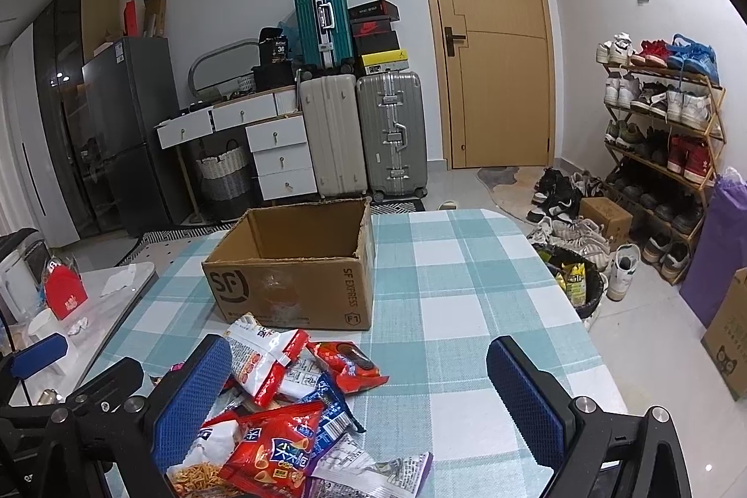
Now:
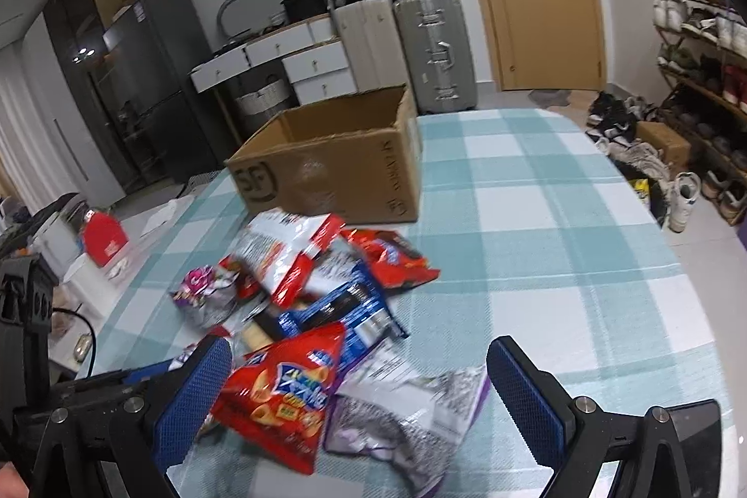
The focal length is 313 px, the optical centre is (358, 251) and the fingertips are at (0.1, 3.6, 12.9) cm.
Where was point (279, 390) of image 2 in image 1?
[274, 459]
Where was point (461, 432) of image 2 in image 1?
out of view
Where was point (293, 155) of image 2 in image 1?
[264, 268]
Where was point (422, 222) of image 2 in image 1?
[374, 331]
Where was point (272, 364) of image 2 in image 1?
[267, 439]
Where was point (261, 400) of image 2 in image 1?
[261, 467]
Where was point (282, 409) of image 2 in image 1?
[277, 471]
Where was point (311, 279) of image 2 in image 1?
[283, 383]
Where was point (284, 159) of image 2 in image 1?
[255, 270]
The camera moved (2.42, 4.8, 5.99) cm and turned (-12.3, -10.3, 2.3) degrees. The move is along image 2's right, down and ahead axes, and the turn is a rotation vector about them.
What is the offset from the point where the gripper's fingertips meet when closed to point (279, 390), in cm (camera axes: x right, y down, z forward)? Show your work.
In image 1: (274, 459)
Lens distortion: too large to triangulate
Estimated depth ≈ 17.2 cm
Right of the camera ≈ -4.8 cm
Down from the camera ≈ 8.4 cm
Offset = (right, down, depth) - fingertips = (-4.8, 8.4, 17.2) - (0.1, 3.6, 12.9) = (-4.9, 4.8, 4.3) cm
If I closed now, would that point be between the fingertips? no
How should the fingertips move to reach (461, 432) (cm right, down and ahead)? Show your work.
In image 1: out of view, so can't triangulate
Estimated depth ≈ 15.4 cm
Right of the camera ≈ 6.0 cm
Down from the camera ≈ 10.7 cm
Offset = (right, down, depth) - fingertips = (6.0, 10.7, 15.4) - (0.1, 3.6, 12.9) = (5.9, 7.1, 2.5) cm
If I closed now, would that point be between the fingertips? no
